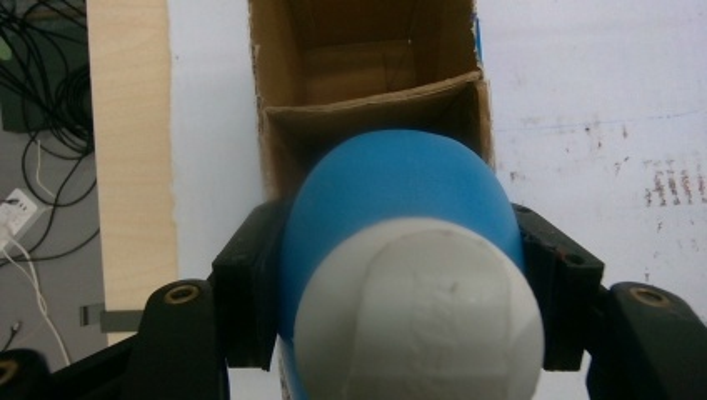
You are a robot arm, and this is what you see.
Q1. So how far is point (536, 27) from the cardboard divider seen at (372, 99)?
A1. 247 millimeters.

Q2. How far does point (377, 45) lie from the point of view of this shot?
A2. 318 millimeters.

Q3. Tell me the distance from the viewpoint to point (249, 205).
A3. 328 millimeters.

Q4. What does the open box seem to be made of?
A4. Brown cardboard

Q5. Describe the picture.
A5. A black gripper holds a blue and white rounded object by an open, divided box on a white surface, with tangled cables off to the left.

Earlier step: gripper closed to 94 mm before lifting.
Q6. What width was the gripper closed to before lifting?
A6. The gripper was closed to 94 mm before lifting.

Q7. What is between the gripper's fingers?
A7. A blue and white rounded object

Q8. how about the cardboard divider seen at (372, 99), is it farther than 300 millimeters from the camera
Write 1 for yes and 0 for no.
A8. 0

